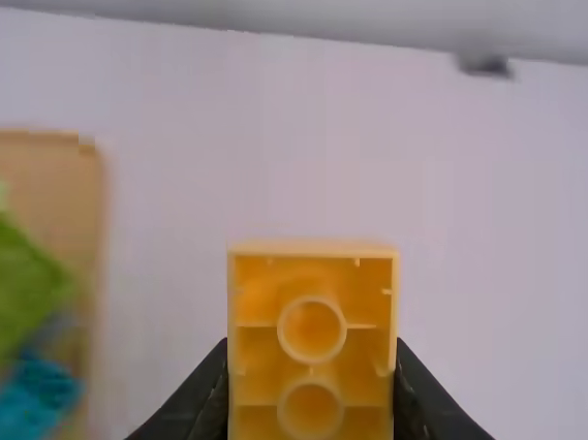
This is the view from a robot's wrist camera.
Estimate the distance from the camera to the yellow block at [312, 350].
Approx. 7.7 cm.
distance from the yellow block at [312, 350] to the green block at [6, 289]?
Approx. 20.9 cm.
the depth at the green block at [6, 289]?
Approx. 21.6 cm.
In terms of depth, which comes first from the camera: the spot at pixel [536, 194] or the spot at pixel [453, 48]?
The spot at pixel [536, 194].
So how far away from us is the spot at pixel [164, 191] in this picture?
Approx. 28.2 cm.
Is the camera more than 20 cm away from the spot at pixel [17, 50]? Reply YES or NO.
YES.
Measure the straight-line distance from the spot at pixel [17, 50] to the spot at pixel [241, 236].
Approx. 22.6 cm.
